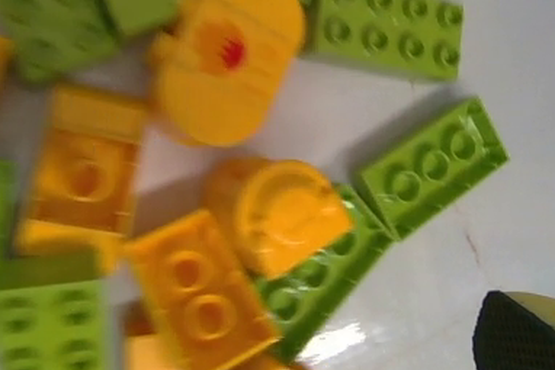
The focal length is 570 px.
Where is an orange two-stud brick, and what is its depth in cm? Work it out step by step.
Pixel: (202, 292)
Edge pixels: (162, 226), (235, 366)
Size in pixels = √((235 − 162)² + (366 − 226)²) = 158 px
Real size ≈ 5.0 cm
Depth = focal length × real size / size in pixels = 570 × 5.0 / 158 = 18.0 cm
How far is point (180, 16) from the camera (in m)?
0.187
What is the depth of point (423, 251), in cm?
23.8
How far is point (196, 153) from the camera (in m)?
0.213
